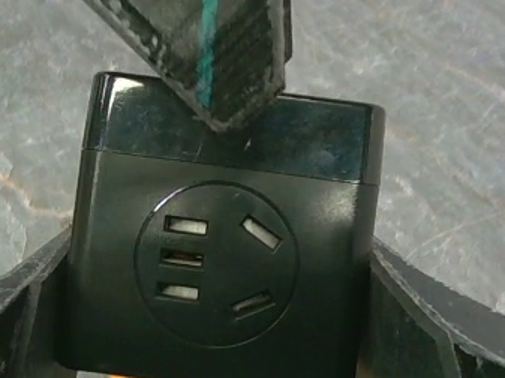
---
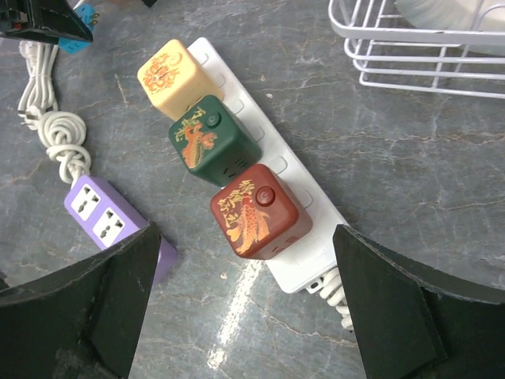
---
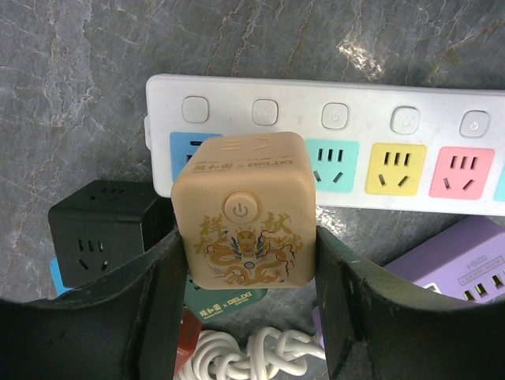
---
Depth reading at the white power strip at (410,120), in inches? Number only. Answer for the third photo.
7.2
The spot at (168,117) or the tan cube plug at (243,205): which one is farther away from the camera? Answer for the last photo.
spot at (168,117)
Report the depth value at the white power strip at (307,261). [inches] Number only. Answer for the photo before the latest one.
10.3
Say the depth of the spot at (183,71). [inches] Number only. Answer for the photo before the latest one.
11.3
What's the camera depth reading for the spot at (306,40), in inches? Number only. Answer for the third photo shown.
7.8
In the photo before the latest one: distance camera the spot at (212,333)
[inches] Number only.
12.2
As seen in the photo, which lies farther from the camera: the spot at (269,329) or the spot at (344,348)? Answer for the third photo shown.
spot at (269,329)
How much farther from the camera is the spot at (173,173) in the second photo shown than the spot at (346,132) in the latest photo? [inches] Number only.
7.3
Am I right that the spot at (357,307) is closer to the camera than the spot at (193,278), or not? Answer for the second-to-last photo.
Yes
